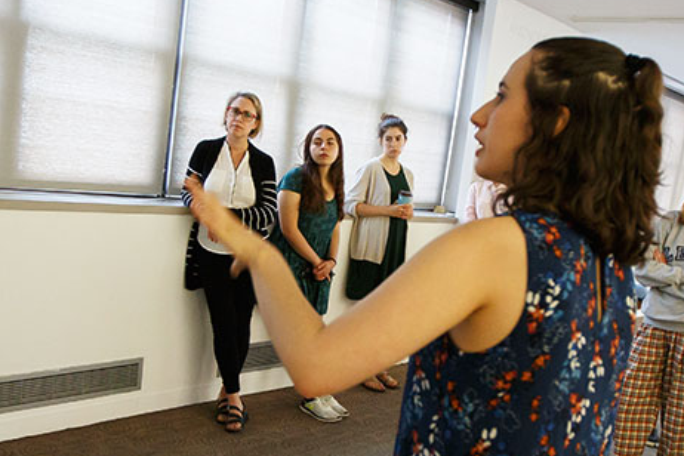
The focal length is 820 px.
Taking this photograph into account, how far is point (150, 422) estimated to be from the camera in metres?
3.77

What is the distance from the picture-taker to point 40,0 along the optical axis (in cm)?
336

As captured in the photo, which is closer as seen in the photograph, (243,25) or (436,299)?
(436,299)

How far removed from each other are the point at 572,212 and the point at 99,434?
10.00 feet

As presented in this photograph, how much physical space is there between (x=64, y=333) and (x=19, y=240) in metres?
0.49

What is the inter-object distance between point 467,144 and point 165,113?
272 cm

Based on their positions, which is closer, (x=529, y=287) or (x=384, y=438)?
(x=529, y=287)

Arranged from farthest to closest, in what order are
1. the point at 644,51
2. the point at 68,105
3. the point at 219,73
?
the point at 644,51
the point at 219,73
the point at 68,105

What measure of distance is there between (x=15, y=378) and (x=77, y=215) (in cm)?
73

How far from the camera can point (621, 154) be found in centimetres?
95

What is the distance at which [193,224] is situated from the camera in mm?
3974

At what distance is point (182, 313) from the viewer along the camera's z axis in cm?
402

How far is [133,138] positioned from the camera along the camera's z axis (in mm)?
3862

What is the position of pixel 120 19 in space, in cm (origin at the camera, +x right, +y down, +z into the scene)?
(-100, -93, 369)

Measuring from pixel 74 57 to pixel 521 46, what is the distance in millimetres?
3611

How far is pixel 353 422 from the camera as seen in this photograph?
429 centimetres

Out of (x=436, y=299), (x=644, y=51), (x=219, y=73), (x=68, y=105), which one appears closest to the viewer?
(x=436, y=299)

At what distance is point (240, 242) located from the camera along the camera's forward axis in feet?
2.82

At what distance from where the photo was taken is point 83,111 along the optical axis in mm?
3614

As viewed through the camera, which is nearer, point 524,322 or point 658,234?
point 524,322

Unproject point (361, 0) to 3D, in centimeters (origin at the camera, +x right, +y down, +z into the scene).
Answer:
(11, -137, 512)

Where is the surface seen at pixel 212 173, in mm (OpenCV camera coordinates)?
(-597, -245, 3752)

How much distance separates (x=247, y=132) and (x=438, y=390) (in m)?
2.96
